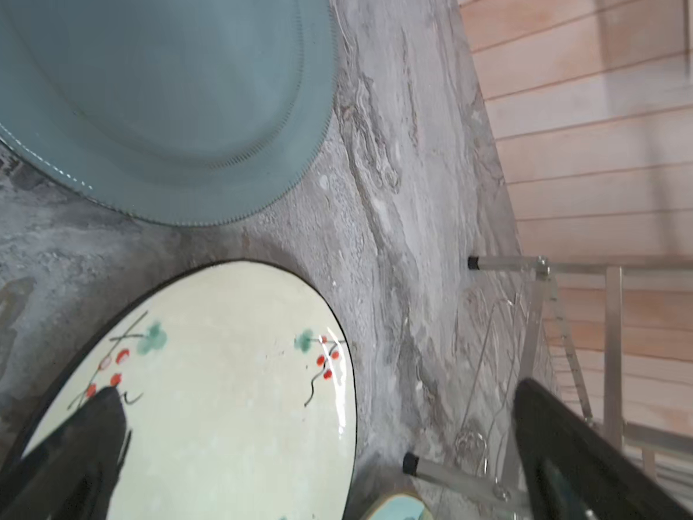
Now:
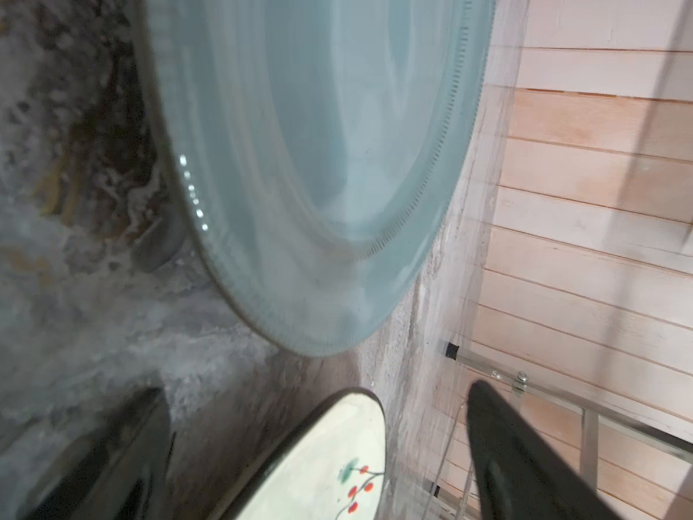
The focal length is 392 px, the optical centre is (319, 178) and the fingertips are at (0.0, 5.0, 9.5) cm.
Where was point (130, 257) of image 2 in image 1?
[10, 182]
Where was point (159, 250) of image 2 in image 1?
[31, 177]
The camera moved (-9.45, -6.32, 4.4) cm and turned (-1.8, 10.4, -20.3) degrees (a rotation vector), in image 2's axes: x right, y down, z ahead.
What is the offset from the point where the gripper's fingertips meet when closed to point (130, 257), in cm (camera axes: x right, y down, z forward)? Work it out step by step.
In image 1: (10, 182)
Lens distortion: small
Corrected for the turn = (10, 182) rotated by (1.8, -10.4, 20.3) degrees = (-102, 27)
Parallax in x = -102 - 130 = -232 px
Pixels from centre = -102 - 319 = -421 px
Depth = (focal length * move right - pixels from centre * move ahead) / parallax = (392 * (-9.45) - (-421) * 4.4) / (-232) = (-3704.4 - (-1852.4)) / (-232) = -1852 / (-232) = 8.0 cm
Right of the camera = (x - centre x) * depth / focal length = (130 - 319) * 8.0 / 392 = -3.9 cm
Down from the camera = (y - centre y) * depth / focal length = (257 - 178) * 8.0 / 392 = 1.6 cm
From the fingertips = (right, down, depth) - fingertips = (-3.9, 1.6, 8.0) - (0.0, 5.0, 9.5) = (-3.9, -3.4, -1.5) cm
Between the fingers? no
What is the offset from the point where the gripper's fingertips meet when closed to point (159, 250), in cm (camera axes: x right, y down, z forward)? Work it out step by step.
In image 1: (31, 177)
Lens distortion: small
Corrected for the turn = (31, 177) rotated by (1.8, -10.4, 20.3) degrees = (-72, 32)
Parallax in x = -72 - 159 = -231 px
Pixels from centre = -72 - 319 = -391 px
Depth = (focal length * move right - pixels from centre * move ahead) / parallax = (392 * (-9.45) - (-391) * 4.4) / (-231) = (-3704.4 - (-1720.4)) / (-231) = -1984 / (-231) = 8.6 cm
Right of the camera = (x - centre x) * depth / focal length = (159 - 319) * 8.6 / 392 = -3.5 cm
Down from the camera = (y - centre y) * depth / focal length = (250 - 178) * 8.6 / 392 = 1.6 cm
From the fingertips = (right, down, depth) - fingertips = (-3.5, 1.6, 8.6) - (0.0, 5.0, 9.5) = (-3.5, -3.4, -0.9) cm
Between the fingers? no
